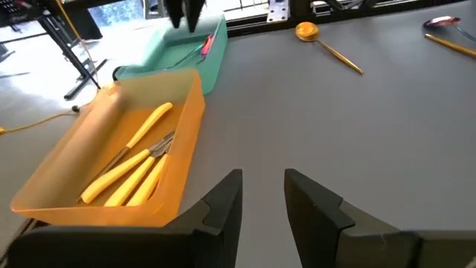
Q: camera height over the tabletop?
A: The camera is at 26.3 cm.
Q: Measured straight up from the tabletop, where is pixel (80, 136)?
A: It's 4.9 cm up.
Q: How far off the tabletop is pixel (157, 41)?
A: Its height is 3.3 cm.
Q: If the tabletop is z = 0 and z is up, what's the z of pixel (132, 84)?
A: It's 5.4 cm up.
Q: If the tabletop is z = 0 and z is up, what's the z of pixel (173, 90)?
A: Its height is 3.5 cm.
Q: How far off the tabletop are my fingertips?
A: The drop is 17.0 cm.
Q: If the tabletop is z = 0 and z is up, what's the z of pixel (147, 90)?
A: Its height is 4.0 cm.
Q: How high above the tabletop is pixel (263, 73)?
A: Its height is 0.0 cm.
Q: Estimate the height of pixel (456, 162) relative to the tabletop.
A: It's 0.0 cm up.
